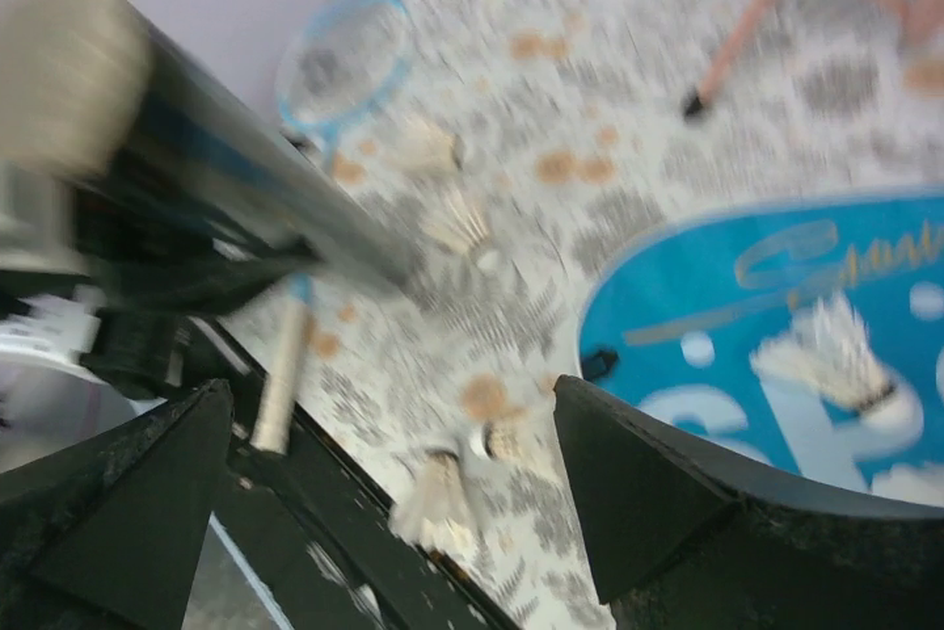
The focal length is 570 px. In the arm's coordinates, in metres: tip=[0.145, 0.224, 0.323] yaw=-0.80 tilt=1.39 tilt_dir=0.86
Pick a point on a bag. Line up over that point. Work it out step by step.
Bag: at (778, 327)
Spot straight below the gripper: (590, 536)
Error right in the picture ≈ 0.150 m
Error up in the picture ≈ 0.127 m
Picture right, in the arm's axes = (cos(yaw), sin(yaw)) = (cos(-0.80), sin(-0.80)) = (0.697, -0.717)
Picture up, in the arm's axes = (-sin(yaw), cos(yaw)) = (0.717, 0.697)
Move = error right · picture right + error up · picture up = 0.150 · (0.697, -0.717) + 0.127 · (0.717, 0.697) = (0.196, -0.019) m
New position = tip + move = (0.145, 0.224) + (0.196, -0.019) = (0.341, 0.205) m
Length of the move = √(0.196² + (-0.019)²) = 0.197 m
Already lined up (within 0.02 m)? 0.197 ≥ 0.02, so no
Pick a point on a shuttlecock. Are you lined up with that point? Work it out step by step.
Shuttlecock: at (831, 348)
Spot straight below the gripper: (590, 536)
Error right in the picture ≈ 0.163 m
Error up in the picture ≈ 0.089 m
Picture right, in the arm's axes = (cos(yaw), sin(yaw)) = (cos(-0.80), sin(-0.80)) = (0.697, -0.717)
Picture up, in the arm's axes = (-sin(yaw), cos(yaw)) = (0.717, 0.697)
Move = error right · picture right + error up · picture up = 0.163 · (0.697, -0.717) + 0.089 · (0.717, 0.697) = (0.177, -0.055) m
New position = tip + move = (0.145, 0.224) + (0.177, -0.055) = (0.322, 0.169) m
Length of the move = √(0.177² + (-0.055)²) = 0.185 m
Lined up (within 0.02 m)? 0.185 ≥ 0.02, so no
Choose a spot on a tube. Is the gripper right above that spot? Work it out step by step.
Tube: at (227, 184)
Spot straight below the gripper: (590, 536)
Error right in the picture ≈ -0.078 m
Error up in the picture ≈ 0.105 m
Picture right, in the arm's axes = (cos(yaw), sin(yaw)) = (cos(-0.80), sin(-0.80)) = (0.697, -0.717)
Picture up, in the arm's axes = (-sin(yaw), cos(yaw)) = (0.717, 0.697)
Move = error right · picture right + error up · picture up = -0.078 · (0.697, -0.717) + 0.105 · (0.717, 0.697) = (0.021, 0.129) m
New position = tip + move = (0.145, 0.224) + (0.021, 0.129) = (0.166, 0.353) m
Length of the move = √(0.021² + 0.129²) = 0.131 m
Lined up (within 0.02 m)? 0.131 ≥ 0.02, so no
